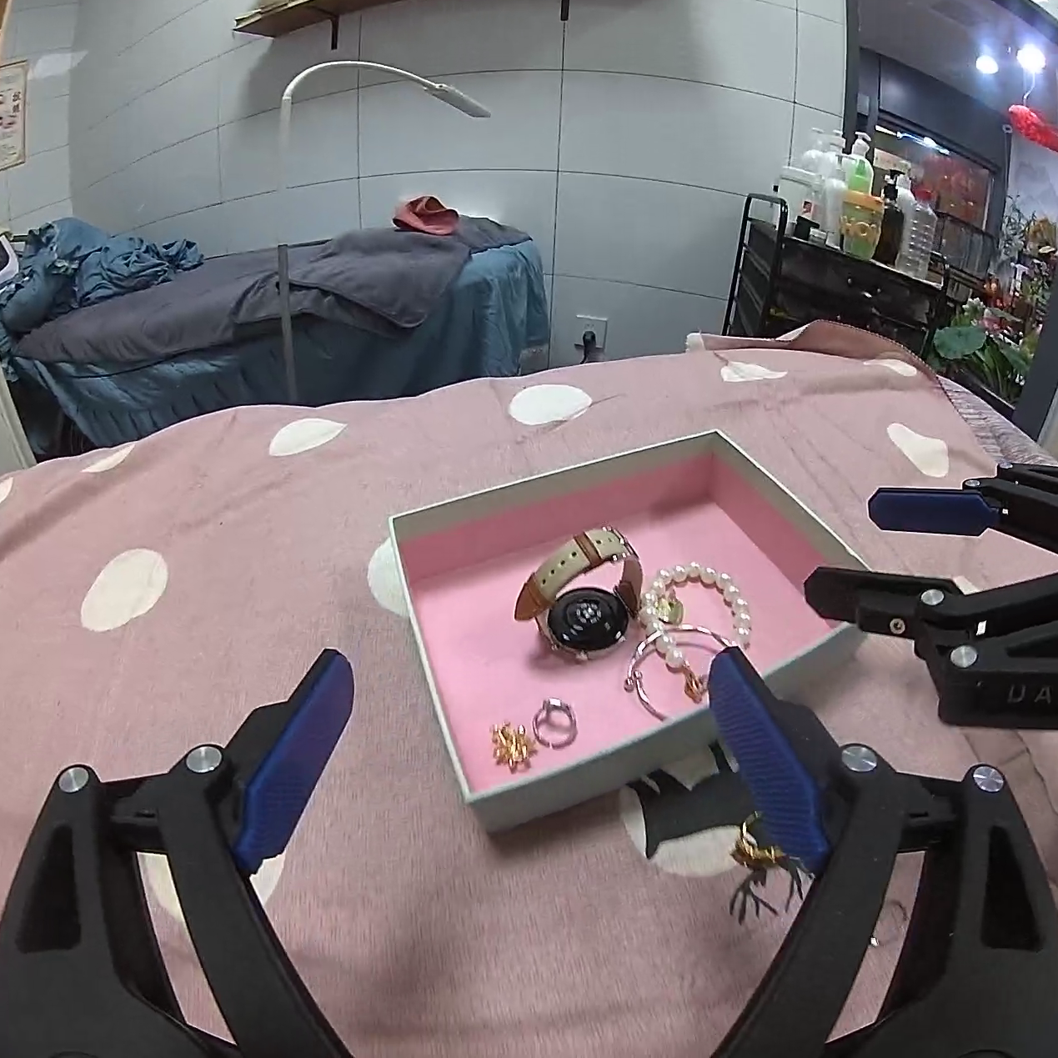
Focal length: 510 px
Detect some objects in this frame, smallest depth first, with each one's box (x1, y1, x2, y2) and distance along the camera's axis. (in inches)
silver ring: [532, 698, 578, 750], 8.4 in
silver bangle: [624, 624, 738, 721], 8.5 in
wristwatch: [515, 527, 644, 660], 9.4 in
pearl bracelet: [638, 563, 752, 671], 9.8 in
pink jewelry box: [390, 431, 866, 831], 10.9 in
plastic pump bottle: [873, 174, 907, 266], 25.2 in
plastic pump bottle: [821, 134, 848, 248], 26.2 in
plastic pump bottle: [845, 133, 874, 194], 26.4 in
white lamp: [278, 61, 491, 404], 28.1 in
dark gray blanket: [14, 218, 529, 364], 28.3 in
black storage cart: [723, 194, 950, 356], 28.8 in
red cloth: [394, 196, 459, 236], 30.8 in
plastic pump bottle: [795, 128, 827, 175], 31.8 in

